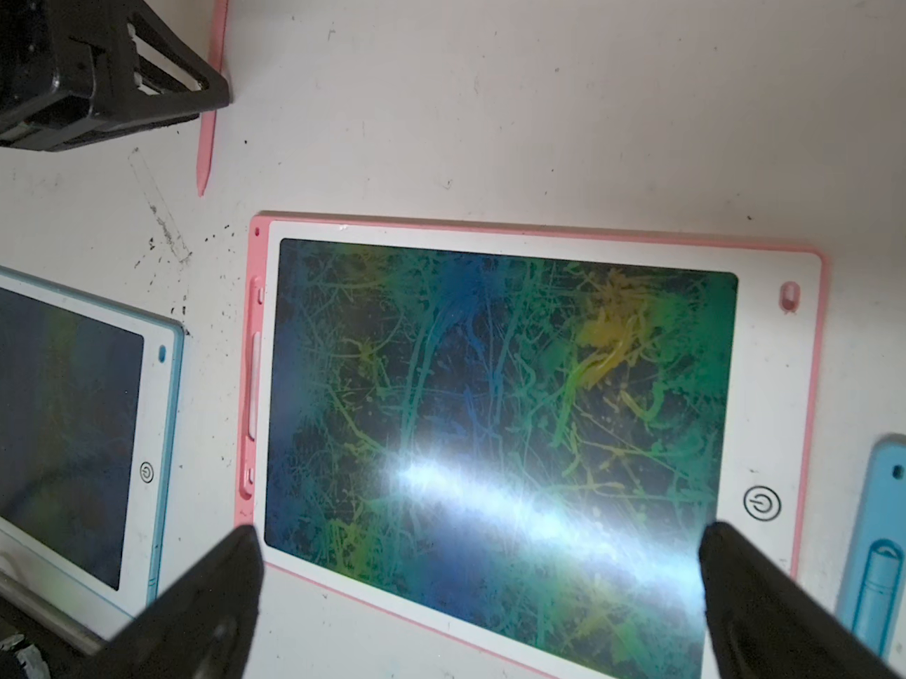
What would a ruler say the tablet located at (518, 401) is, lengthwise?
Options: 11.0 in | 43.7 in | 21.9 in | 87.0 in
11.0 in

